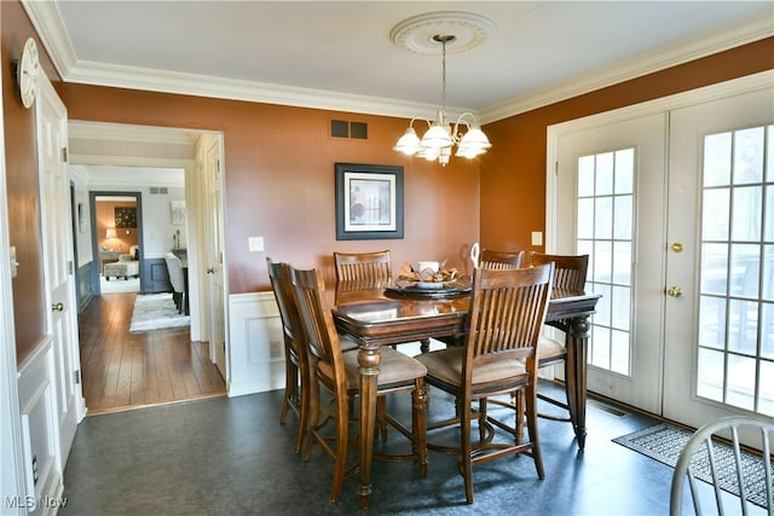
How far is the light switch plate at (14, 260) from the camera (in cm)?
178.3
